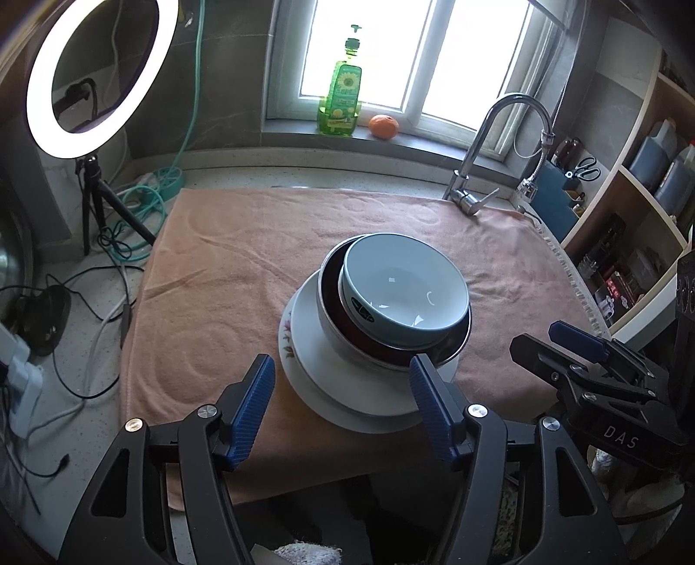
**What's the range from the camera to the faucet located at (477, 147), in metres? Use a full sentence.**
From the lens, the faucet located at (477, 147) is about 0.45 m away.

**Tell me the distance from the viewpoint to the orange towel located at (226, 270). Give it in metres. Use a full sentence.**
The orange towel located at (226, 270) sits 0.33 m from the camera.

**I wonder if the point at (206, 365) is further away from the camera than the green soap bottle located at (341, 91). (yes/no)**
no

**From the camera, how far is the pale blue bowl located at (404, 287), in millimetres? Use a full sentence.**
Along the camera's viewing axis, the pale blue bowl located at (404, 287) is 232 mm out.

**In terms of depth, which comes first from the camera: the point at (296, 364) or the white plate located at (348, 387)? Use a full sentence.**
For the point at (296, 364) versus the white plate located at (348, 387), closer to the camera is the white plate located at (348, 387).

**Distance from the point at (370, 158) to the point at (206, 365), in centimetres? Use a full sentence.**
The distance from the point at (206, 365) to the point at (370, 158) is 58 cm.

